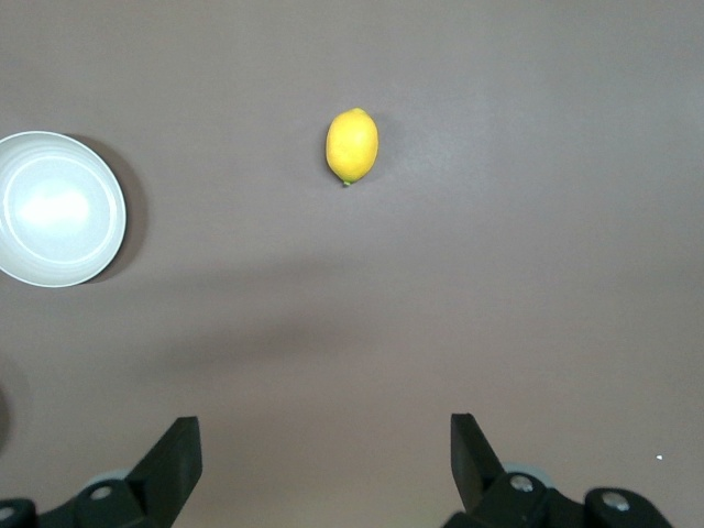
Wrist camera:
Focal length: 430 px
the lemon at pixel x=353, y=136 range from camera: 50.5 centimetres
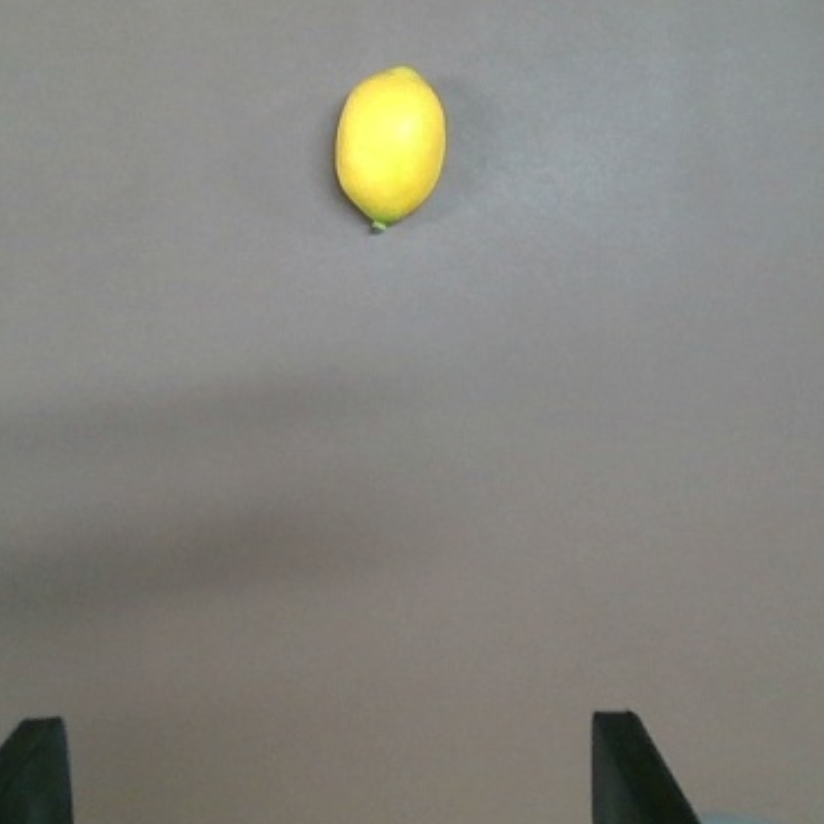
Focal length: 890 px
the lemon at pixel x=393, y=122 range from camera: 50.1 centimetres
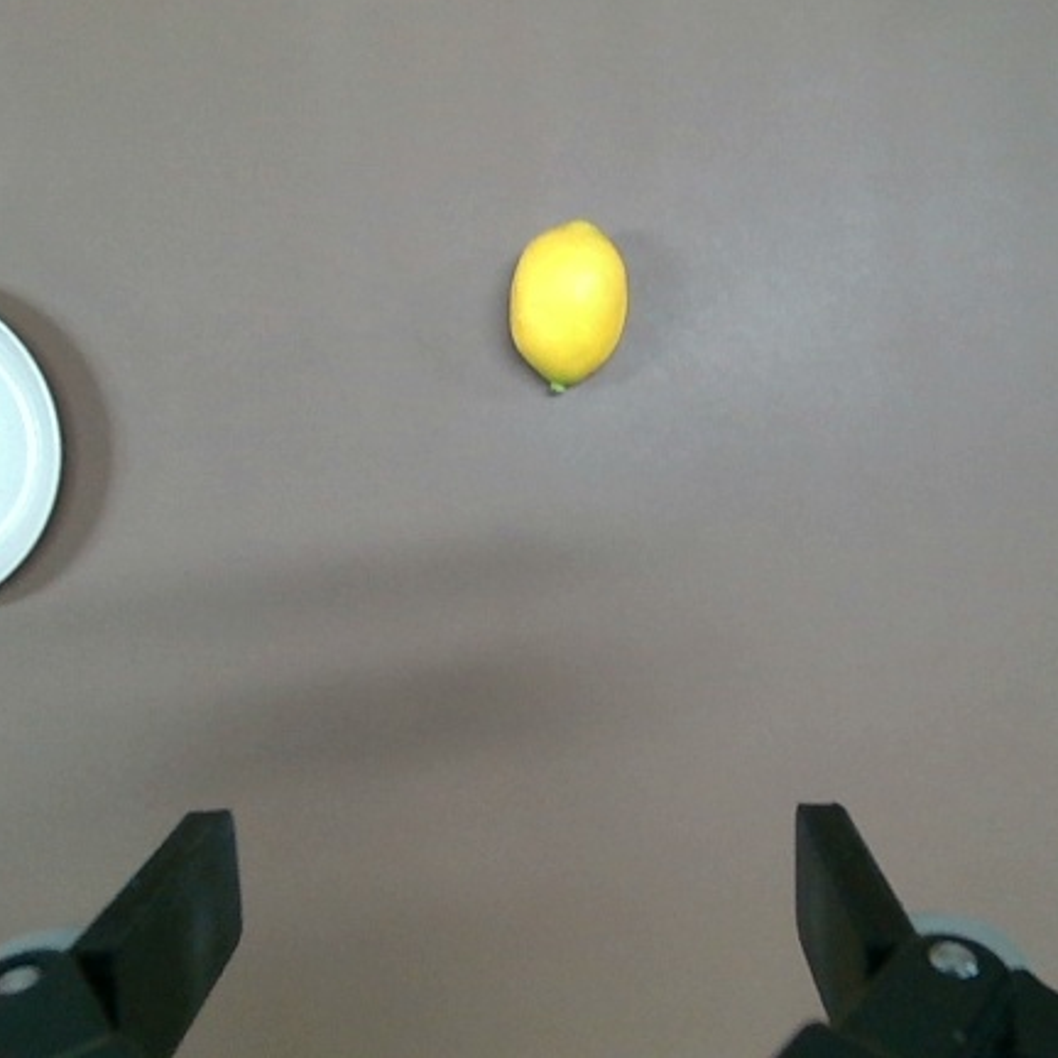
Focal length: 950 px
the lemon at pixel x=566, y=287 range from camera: 50.1 centimetres
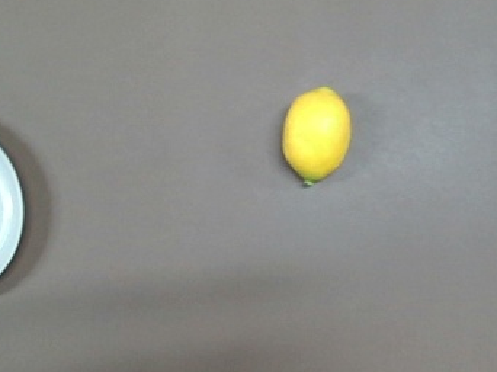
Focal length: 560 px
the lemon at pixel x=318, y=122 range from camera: 51.9 centimetres
